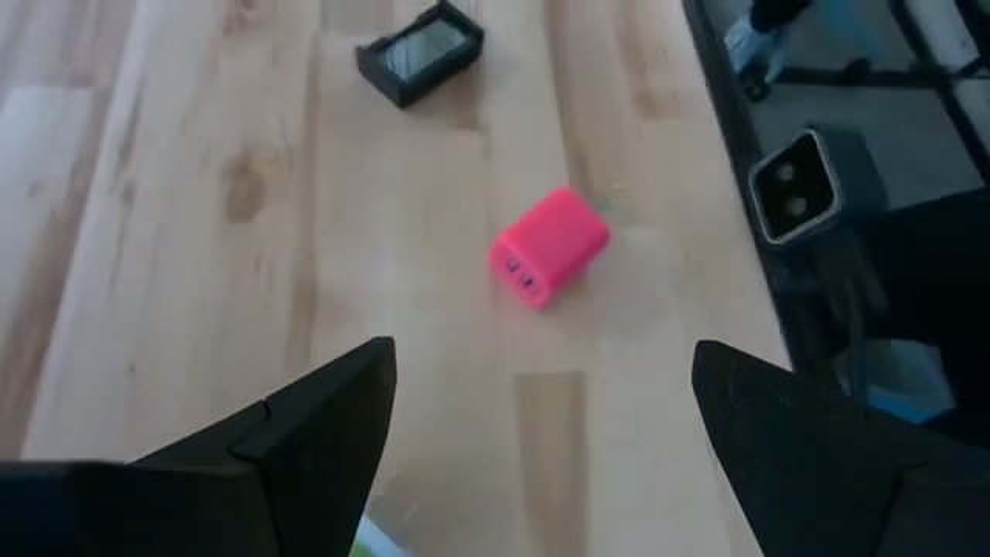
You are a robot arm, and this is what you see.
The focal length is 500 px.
The longest visible dimension of the charger located at (549,249) is forty-nine millimetres.
The charger located at (549,249) measures thirty-three millimetres across.
Measured from the camera, the charger located at (549,249) is two hundred three millimetres away.
